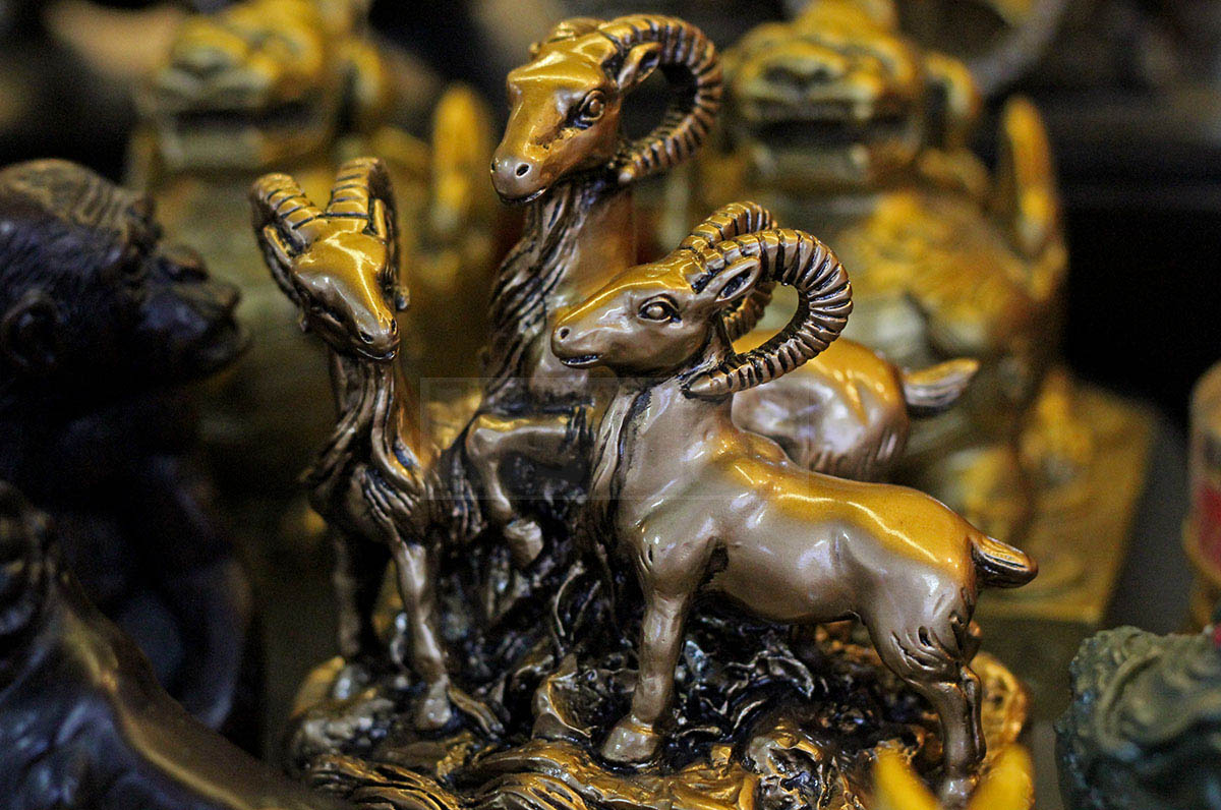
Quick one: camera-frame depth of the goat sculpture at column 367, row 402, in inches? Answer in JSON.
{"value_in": 18.3}

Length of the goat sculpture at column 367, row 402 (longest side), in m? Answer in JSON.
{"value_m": 0.120}

